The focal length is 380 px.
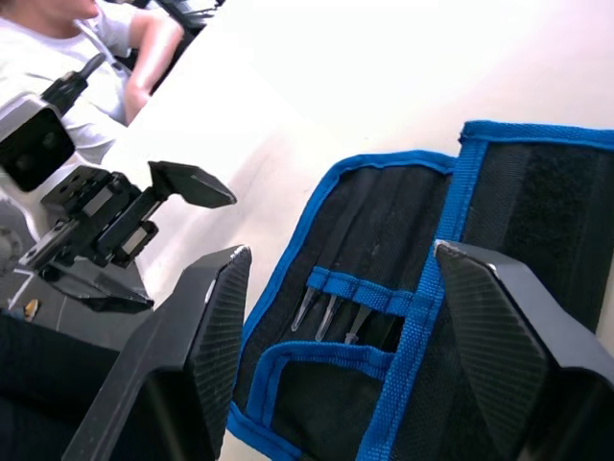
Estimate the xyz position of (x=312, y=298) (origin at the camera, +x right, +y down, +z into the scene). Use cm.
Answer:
(0.3, 3.8, 19.9)

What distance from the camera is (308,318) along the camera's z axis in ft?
0.64

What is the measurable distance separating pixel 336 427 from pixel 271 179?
183 mm

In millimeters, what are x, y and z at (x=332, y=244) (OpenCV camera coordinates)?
(14, 10, 208)

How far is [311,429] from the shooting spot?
0.17 metres

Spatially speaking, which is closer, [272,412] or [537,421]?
[537,421]

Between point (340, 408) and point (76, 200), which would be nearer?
point (340, 408)

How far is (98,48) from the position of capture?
0.88m

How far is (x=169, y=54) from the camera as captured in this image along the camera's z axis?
889mm

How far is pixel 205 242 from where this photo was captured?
0.31 metres

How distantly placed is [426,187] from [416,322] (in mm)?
71

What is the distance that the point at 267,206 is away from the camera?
0.28 metres

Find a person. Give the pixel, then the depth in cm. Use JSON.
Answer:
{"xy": [57, 53], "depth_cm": 84.5}

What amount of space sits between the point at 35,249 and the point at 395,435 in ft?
0.71

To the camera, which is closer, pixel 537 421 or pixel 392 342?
pixel 537 421

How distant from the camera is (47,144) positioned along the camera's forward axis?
0.21m

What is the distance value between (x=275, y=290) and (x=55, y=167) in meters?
0.15

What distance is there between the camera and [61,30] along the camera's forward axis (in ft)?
2.83
